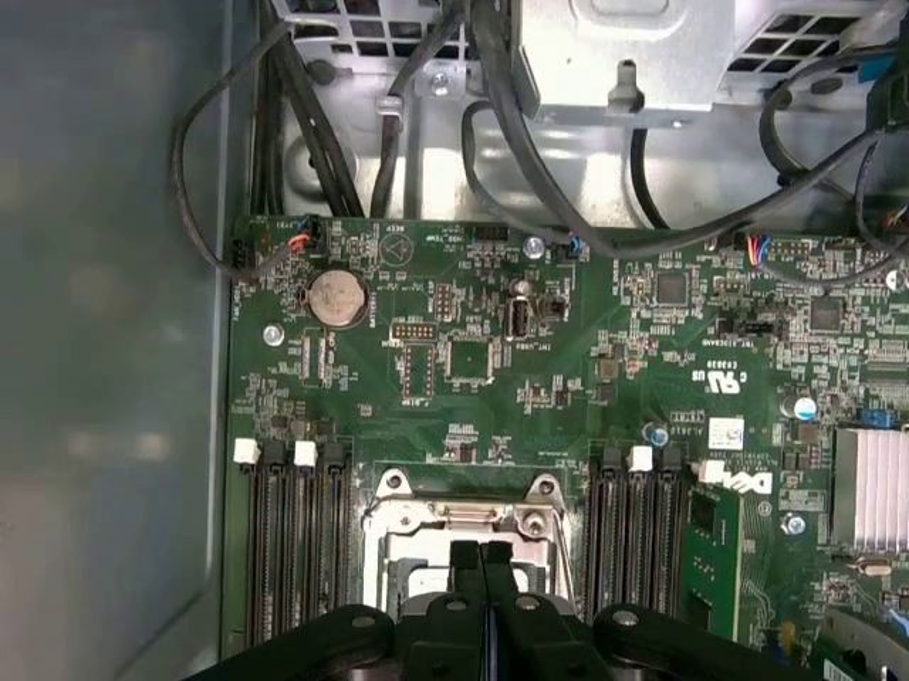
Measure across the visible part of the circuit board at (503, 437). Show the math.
Real size ≈ 22.5 cm
Opposite edges: (229, 435), (834, 441)
Size in pixels = sqrt((834 - 229)^2 + (441 - 435)^2) = 605 px
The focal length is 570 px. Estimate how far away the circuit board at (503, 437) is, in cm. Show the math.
Depth = focal length * real size / size in pixels = 570 * 22.5 / 605 = 21.2 cm
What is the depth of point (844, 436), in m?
0.20
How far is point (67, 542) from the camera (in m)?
0.12
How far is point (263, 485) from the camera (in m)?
0.20
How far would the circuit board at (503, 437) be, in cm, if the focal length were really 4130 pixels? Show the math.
Depth = focal length * real size / size in pixels = 4130 * 22.5 / 605 = 153.6 cm
